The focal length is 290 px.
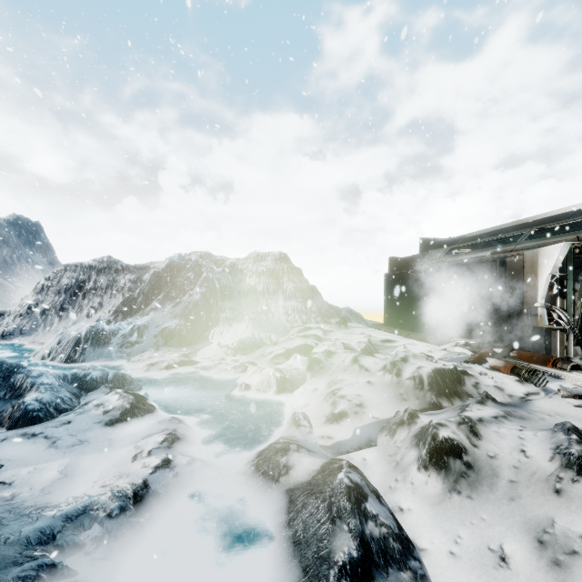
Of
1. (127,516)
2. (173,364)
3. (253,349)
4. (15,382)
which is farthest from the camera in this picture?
(253,349)

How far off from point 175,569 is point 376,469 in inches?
112

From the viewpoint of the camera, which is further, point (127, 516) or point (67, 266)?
point (67, 266)

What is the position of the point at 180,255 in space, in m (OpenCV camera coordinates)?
(-7.43, -2.41, 19.56)

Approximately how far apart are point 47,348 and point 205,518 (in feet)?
38.1

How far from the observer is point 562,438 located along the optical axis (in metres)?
3.44

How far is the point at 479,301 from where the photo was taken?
9.24 m

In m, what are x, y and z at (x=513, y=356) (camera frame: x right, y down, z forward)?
(5.66, 1.68, 7.40)

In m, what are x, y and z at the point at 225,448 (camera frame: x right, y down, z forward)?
(-1.20, 2.92, 5.38)

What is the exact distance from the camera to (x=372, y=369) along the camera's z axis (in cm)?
716

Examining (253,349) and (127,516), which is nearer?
(127,516)

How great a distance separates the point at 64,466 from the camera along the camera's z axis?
4.46 metres

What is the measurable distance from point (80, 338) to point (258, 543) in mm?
11152

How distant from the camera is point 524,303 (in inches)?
299

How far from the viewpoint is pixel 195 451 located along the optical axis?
16.8ft

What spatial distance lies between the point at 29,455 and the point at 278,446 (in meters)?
4.12

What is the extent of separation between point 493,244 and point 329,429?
14121 millimetres

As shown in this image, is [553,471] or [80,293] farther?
[80,293]

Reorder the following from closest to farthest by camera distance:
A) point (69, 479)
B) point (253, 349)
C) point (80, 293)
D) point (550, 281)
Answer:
point (69, 479)
point (550, 281)
point (253, 349)
point (80, 293)

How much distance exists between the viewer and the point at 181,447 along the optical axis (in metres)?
5.10

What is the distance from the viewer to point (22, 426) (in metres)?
5.62

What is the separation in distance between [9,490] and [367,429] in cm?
532

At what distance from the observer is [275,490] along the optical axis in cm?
399
